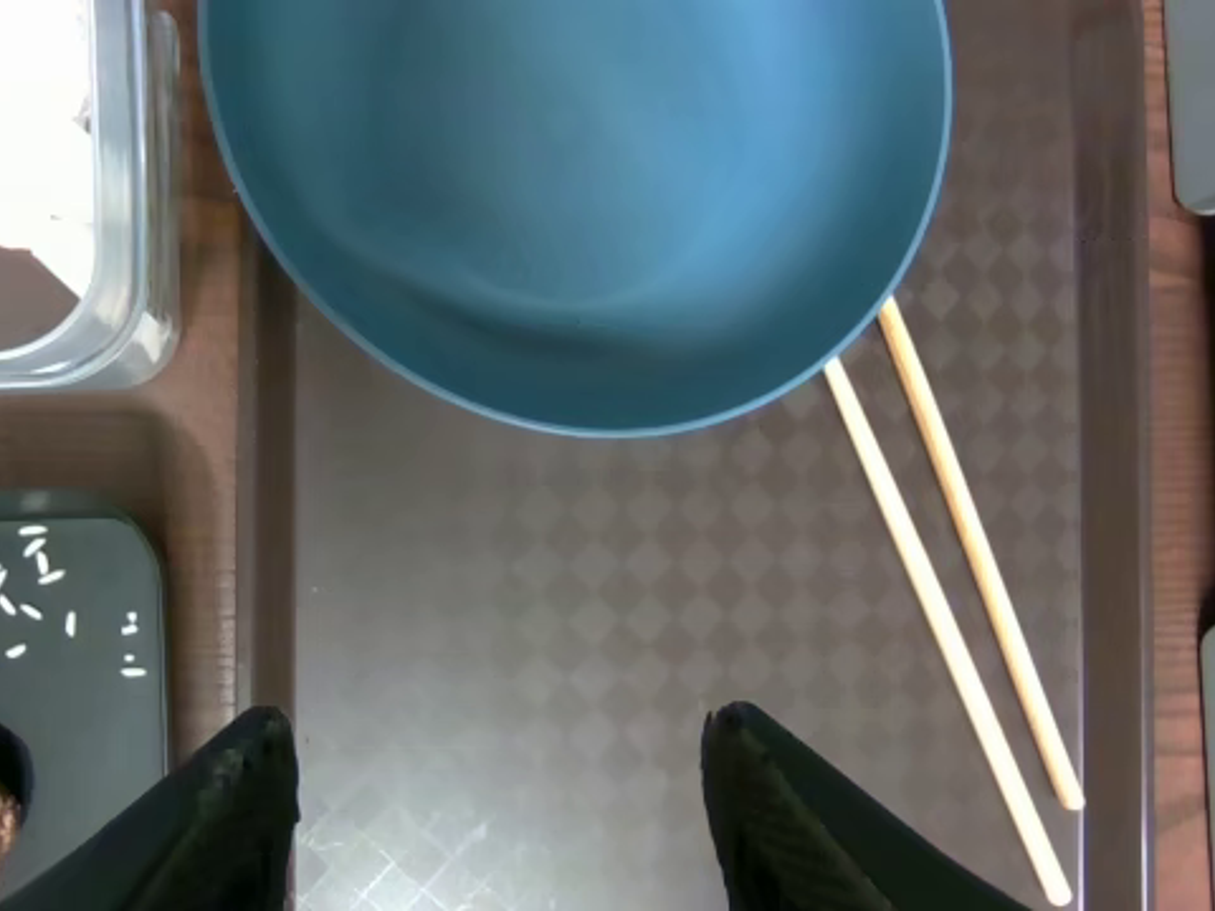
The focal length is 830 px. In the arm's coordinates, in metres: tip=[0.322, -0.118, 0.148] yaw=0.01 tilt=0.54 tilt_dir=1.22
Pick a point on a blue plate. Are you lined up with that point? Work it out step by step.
Blue plate: at (588, 193)
Going straight down, the gripper lands at: (393, 591)
Gap right in the picture ≈ 0.058 m
Gap up in the picture ≈ 0.124 m
Picture right, in the arm's axes = (cos(yaw), sin(yaw)) = (cos(0.01), sin(0.01)) = (1.000, 0.010)
Picture up, in the arm's axes = (-sin(yaw), cos(yaw)) = (-0.010, 1.000)
Move = gap right × picture right + gap up × picture up = 0.058 × (1.000, 0.010) + 0.124 × (-0.010, 1.000) = (0.057, 0.125) m
Target = tip + move = (0.322, -0.118) + (0.057, 0.125) = (0.379, 0.007) m
Distance to move = √(0.057² + 0.125²) = 0.137 m
Lined up (within 0.02 m)? 0.137 ≥ 0.02, so no
